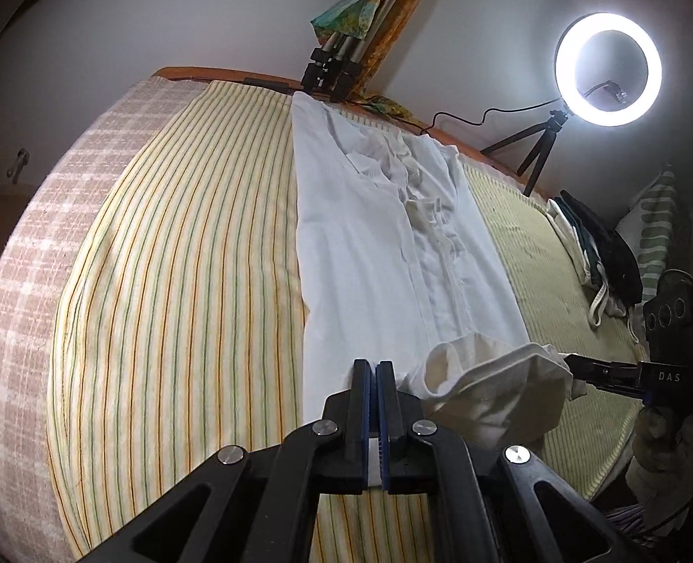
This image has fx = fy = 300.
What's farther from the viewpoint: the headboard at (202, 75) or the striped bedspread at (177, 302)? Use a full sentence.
Of the headboard at (202, 75) and the striped bedspread at (177, 302), the camera is farther from the headboard.
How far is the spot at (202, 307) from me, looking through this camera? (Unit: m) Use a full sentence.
The spot at (202, 307) has a depth from the camera of 0.177 meters.
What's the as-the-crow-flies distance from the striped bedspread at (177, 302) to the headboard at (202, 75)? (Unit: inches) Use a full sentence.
Going straight from the striped bedspread at (177, 302) to the headboard at (202, 75) covers 15.7 inches.
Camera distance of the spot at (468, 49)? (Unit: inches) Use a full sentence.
The distance between the lens and the spot at (468, 49) is 14.6 inches.
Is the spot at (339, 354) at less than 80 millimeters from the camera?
No.
